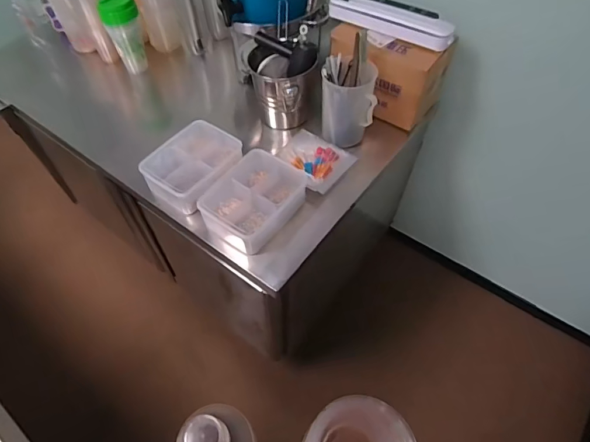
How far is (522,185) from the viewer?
1.07 m

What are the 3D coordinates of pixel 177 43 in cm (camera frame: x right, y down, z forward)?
(-41.4, -62.3, 136.3)

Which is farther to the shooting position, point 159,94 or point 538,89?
point 159,94

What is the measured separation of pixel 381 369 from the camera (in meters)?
1.38

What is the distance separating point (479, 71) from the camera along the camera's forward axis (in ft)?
3.53

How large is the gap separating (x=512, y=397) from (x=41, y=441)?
1346 millimetres

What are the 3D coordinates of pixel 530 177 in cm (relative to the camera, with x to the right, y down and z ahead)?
(58.6, -10.7, 104.4)

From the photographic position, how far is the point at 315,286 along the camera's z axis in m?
1.42

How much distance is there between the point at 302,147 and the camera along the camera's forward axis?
1.05 metres

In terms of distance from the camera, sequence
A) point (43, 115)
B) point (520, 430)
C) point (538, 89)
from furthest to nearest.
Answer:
1. point (43, 115)
2. point (520, 430)
3. point (538, 89)

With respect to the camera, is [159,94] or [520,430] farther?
[159,94]

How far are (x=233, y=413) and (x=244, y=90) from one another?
1.09 metres

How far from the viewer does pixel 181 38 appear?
4.435 feet

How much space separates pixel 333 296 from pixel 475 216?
52.7cm

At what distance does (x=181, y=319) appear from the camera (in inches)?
55.13

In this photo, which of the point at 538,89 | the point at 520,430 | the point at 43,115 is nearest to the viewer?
the point at 538,89

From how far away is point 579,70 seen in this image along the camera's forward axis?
86.0 centimetres

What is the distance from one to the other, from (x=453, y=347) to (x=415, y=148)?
0.69 meters

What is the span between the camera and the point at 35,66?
1.42 meters

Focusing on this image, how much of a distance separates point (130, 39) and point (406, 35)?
832 millimetres

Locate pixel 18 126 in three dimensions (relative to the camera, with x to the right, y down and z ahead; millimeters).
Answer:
(-1049, -357, 1406)

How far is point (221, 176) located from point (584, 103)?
2.576 feet
